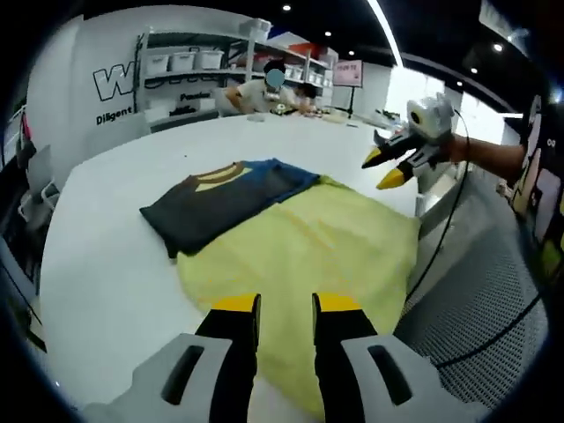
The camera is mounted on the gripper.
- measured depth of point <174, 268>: 221 millimeters
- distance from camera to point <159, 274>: 195 millimeters
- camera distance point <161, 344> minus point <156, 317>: -25 millimeters
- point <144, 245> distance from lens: 228 millimeters
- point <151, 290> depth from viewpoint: 166 millimeters
